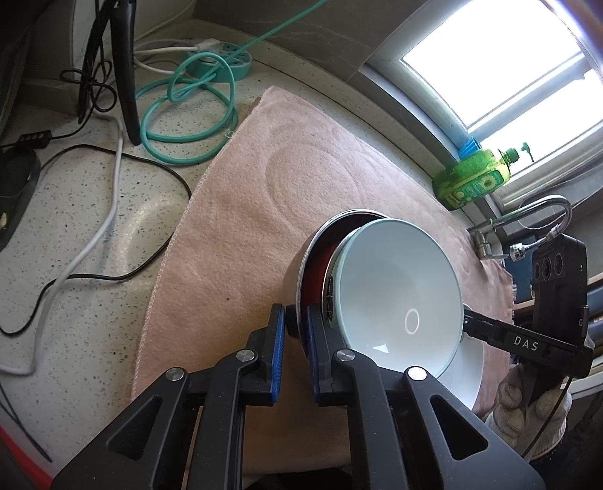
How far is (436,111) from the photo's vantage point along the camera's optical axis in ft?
1.447

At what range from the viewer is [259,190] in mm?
202

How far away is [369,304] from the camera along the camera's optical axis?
14.1 centimetres

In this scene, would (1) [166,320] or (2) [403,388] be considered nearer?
(2) [403,388]

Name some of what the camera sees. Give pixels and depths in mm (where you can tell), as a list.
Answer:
- steel bowl (302, 279): 116 mm
- speckled counter (75, 245)

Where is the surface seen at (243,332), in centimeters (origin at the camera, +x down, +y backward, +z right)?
(6.1, -16.2, -4.0)

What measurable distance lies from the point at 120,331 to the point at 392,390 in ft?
0.630

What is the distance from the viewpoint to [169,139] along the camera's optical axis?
0.667ft

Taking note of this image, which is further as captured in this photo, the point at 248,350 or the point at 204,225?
the point at 204,225

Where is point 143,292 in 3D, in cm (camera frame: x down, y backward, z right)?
(3.5, -15.9, -12.7)

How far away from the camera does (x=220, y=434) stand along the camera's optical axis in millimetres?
43

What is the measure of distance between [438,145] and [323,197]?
0.406 m

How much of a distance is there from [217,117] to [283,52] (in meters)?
0.220

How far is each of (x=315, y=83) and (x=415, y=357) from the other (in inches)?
18.26

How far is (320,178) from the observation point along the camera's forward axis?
244 mm

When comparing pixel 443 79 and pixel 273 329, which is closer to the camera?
pixel 273 329

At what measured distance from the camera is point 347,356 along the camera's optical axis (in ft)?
0.247

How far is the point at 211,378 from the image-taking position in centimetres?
6.4
